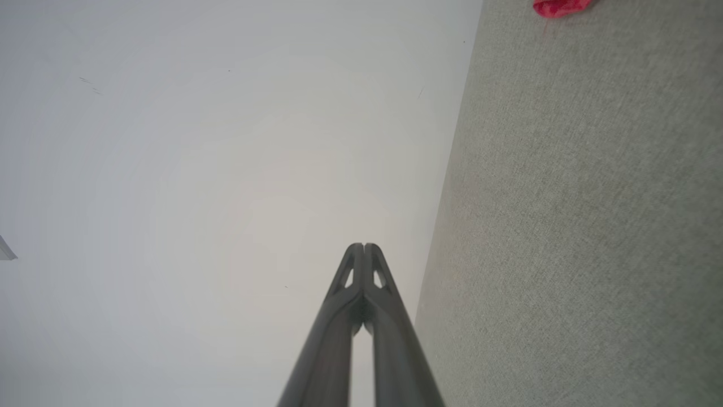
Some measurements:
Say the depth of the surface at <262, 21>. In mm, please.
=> 416
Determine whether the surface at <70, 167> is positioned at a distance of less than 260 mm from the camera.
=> no
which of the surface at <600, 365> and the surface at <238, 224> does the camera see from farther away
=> surface at <238, 224>
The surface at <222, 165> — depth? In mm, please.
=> 501
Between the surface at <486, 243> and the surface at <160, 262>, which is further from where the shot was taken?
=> surface at <160, 262>
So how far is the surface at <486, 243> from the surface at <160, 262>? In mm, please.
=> 614
